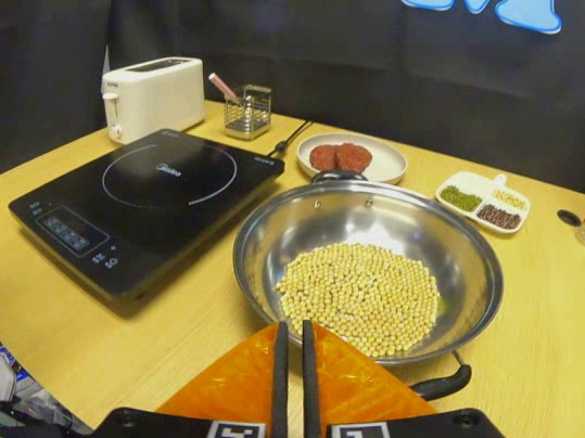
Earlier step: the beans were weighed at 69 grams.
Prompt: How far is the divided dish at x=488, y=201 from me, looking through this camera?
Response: ~0.546 metres

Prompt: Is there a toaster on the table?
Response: Yes, a white toaster sits at the back left of the table.

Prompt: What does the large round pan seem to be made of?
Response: It seems to be made of shiny metal, likely stainless steel.

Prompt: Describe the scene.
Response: A light wooden-looking table holds a black induction cooktop, a white toaster, a small wire basket and a large metal pan of pale yellow beans. Behind the pan are a white plate with reddish-brown patties and a small divided dish with green, dark and yellowish contents. Orange gripper fingers show at the bottom, and a dark cloth-like backdrop hangs behind the table.

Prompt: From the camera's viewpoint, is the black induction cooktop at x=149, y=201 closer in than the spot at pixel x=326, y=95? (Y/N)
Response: Y

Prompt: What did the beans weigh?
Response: The beans weighed 69 grams.

